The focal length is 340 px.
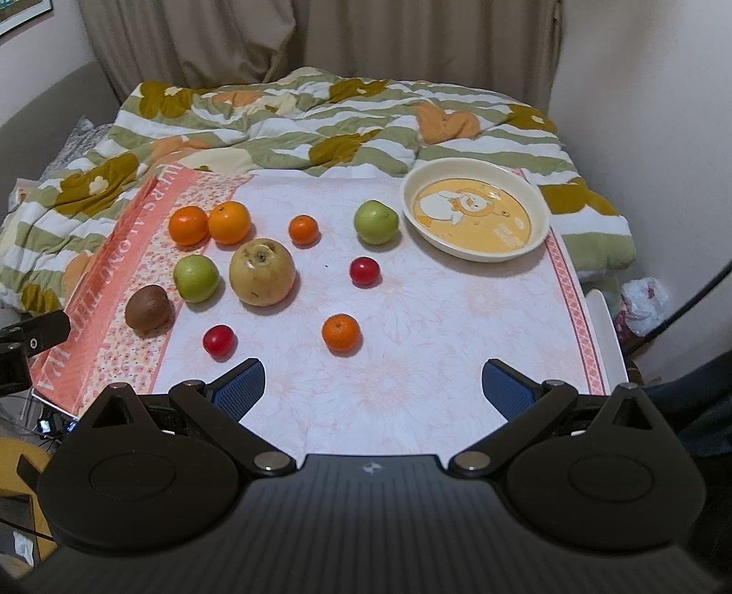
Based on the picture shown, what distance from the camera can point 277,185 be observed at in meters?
0.500

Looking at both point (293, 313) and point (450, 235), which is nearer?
point (293, 313)

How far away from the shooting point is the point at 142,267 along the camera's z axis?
1.328ft

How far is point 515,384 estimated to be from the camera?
0.343 feet

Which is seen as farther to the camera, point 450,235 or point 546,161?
point 546,161

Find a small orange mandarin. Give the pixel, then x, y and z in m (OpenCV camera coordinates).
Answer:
(341, 332), at (-0.027, 0.048, 0.314)

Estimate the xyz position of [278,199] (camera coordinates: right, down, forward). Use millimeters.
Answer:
(-134, -119, 478)

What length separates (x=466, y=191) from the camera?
1.547 feet

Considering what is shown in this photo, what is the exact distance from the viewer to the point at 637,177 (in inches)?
28.32

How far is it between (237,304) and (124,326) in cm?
16.3

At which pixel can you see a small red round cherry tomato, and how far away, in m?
(219,339), 0.314 m

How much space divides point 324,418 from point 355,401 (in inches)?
1.28

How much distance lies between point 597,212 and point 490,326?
454 millimetres

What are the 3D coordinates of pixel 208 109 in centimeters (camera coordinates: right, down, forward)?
(-55.9, -59.4, 97.9)

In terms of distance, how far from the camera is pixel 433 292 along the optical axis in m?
0.371

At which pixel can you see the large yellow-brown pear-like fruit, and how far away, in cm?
(261,273), 32.7 cm

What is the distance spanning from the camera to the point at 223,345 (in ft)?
1.033

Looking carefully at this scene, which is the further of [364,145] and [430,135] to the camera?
[430,135]

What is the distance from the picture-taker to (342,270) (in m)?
0.392

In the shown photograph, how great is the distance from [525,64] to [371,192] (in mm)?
1320

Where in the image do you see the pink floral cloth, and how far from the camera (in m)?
[411, 329], 0.344 m
